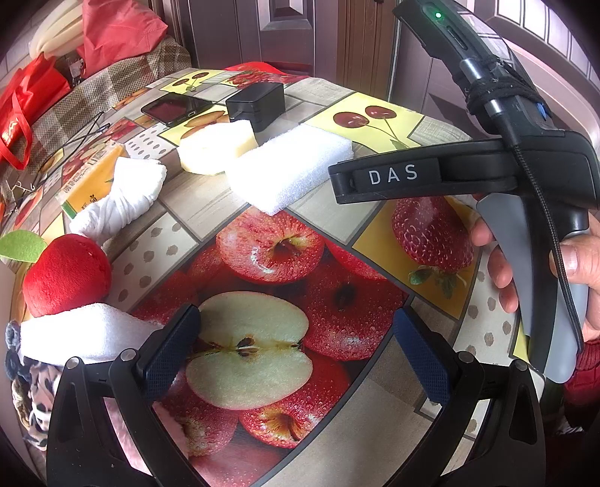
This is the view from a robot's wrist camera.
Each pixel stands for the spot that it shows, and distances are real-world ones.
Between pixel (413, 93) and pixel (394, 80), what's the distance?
0.109 m
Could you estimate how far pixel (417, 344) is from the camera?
0.079 m
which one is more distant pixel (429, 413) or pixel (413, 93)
Pixel (413, 93)
